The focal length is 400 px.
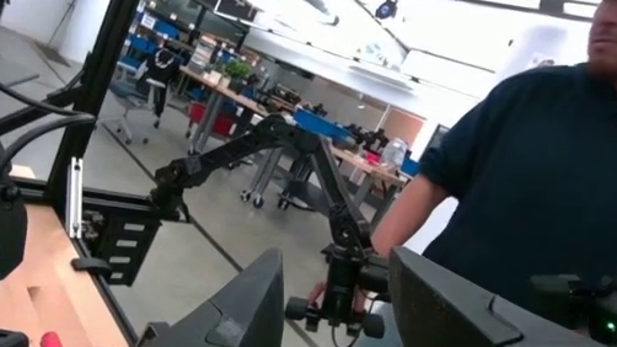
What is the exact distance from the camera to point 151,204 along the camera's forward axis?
2.947 feet

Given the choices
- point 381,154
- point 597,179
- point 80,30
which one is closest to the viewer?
point 597,179

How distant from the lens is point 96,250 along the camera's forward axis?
2.625 ft

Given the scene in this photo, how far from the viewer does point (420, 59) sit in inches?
211.61

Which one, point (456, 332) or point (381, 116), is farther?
point (381, 116)

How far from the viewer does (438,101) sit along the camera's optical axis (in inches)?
208.57

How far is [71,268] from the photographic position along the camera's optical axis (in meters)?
0.58

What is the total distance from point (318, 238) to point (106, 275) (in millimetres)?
3601

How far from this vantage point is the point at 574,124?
1.862 ft

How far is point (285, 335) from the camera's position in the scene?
87.67 inches

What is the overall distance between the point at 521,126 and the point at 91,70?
2.327ft

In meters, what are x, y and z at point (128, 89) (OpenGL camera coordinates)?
(-1.901, 0.885, -4.161)

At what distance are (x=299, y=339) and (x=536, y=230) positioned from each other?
1.93 metres

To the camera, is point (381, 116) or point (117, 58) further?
point (381, 116)

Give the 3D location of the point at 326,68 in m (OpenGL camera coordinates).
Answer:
(0.241, 1.452, -5.603)

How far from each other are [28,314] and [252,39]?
5.64 meters

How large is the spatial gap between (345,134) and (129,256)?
3024 millimetres

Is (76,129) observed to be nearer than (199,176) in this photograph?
Yes

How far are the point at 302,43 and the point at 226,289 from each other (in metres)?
5.84

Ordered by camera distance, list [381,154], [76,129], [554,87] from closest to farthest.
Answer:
[554,87], [76,129], [381,154]

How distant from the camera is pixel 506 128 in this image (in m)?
0.65

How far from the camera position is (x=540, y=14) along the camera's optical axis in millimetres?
2350

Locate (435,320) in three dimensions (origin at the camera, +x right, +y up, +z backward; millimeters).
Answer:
(25, -28, -76)
